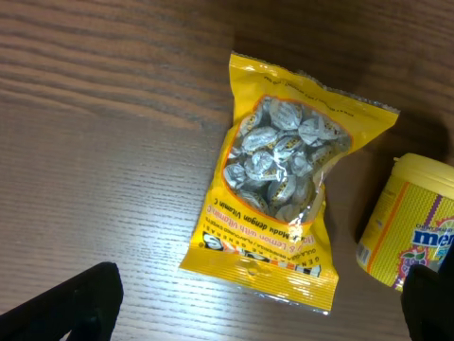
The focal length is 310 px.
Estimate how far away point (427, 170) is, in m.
0.205
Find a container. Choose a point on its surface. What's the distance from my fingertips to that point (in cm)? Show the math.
Where the fingertips would meet: at (256, 280), depth ~ 9.5 cm
Container: at (428, 195), depth ~ 20.2 cm
Forward = object depth - fingertip depth = 20.2 - 9.5 = 10.7 cm
Right of the fingertips ~ 11.3 cm
Down from the fingertips ~ -1.8 cm
Straight-line distance = sqrt(forward**2 + right**2 + down**2) = sqrt(10.7**2 + 11.3**2 + (-1.8)**2) = 15.7 cm
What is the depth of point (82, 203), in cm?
23.2
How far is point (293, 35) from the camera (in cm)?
22.3
